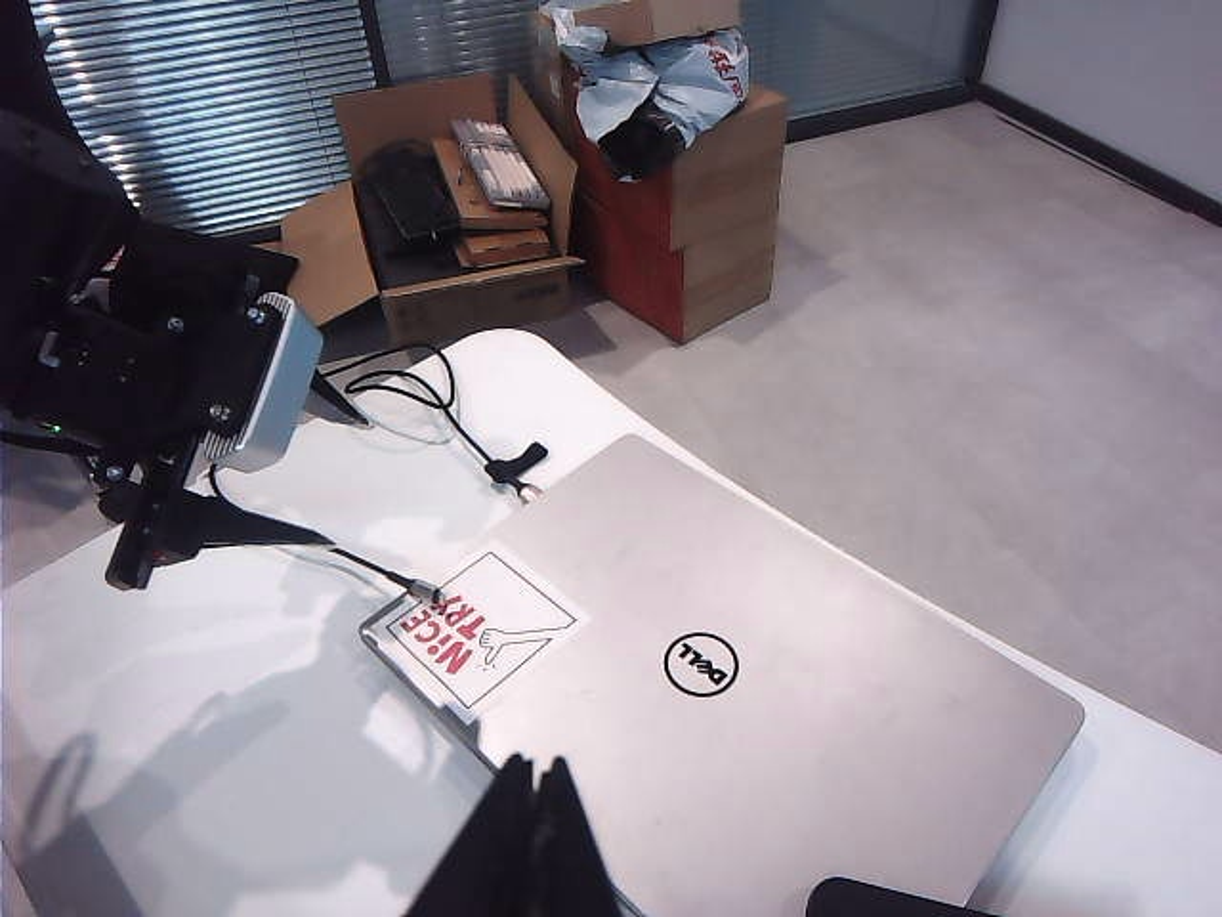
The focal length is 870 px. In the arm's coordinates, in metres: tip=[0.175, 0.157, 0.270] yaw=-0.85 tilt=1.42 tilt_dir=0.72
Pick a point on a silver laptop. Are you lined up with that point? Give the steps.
Silver laptop: pixel (770, 725)
Going straight down, the gripper lands: below the picture
Error right in the picture ≈ 0.083 m
Error up in the picture ≈ 0.202 m
Picture right, in the arm's axes = (cos(yaw), sin(yaw)) = (cos(-0.85), sin(-0.85)) = (0.660, -0.751)
Picture up, in the arm's axes = (-sin(yaw), cos(yaw)) = (0.751, 0.660)
Move = error right × picture right + error up × picture up = 0.083 × (0.660, -0.751) + 0.202 × (0.751, 0.660) = (0.206, 0.071) m
Goal = tip + move = (0.175, 0.157) + (0.206, 0.071) = (0.381, 0.228) m
Length of the move = √(0.206² + 0.071²) = 0.218 m
Lined up (within 0.02 m)? 0.218 ≥ 0.02, so no
